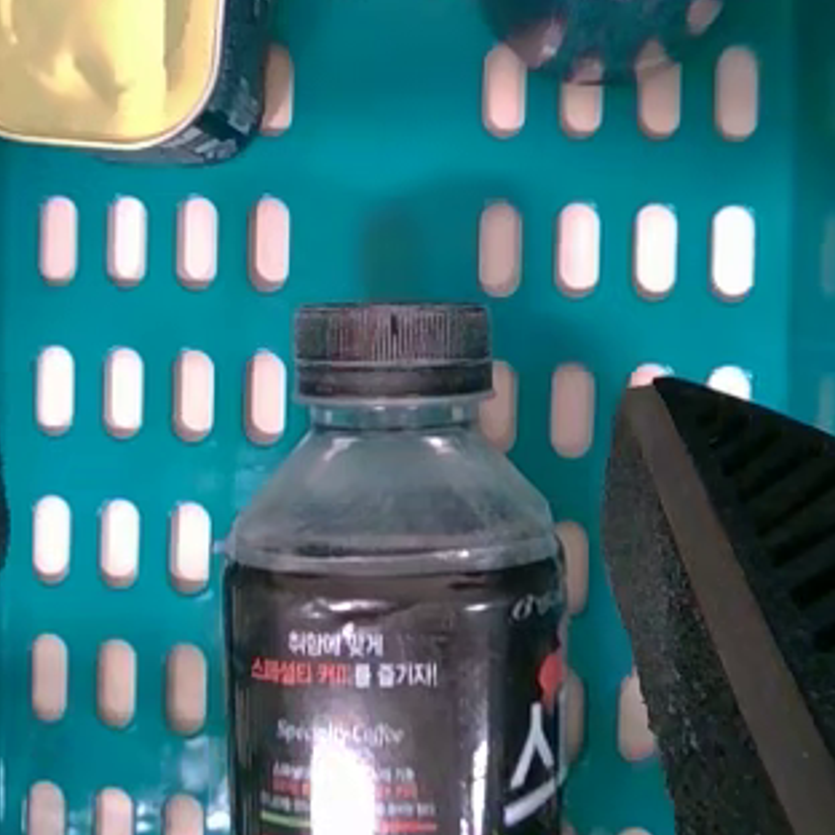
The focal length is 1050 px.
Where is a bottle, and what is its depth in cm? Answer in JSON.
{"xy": [394, 576], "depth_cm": 18.2}
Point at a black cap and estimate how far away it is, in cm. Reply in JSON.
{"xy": [359, 349], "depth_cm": 19.4}
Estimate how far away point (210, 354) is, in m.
0.255
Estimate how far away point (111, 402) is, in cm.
25.8
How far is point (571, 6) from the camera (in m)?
0.187
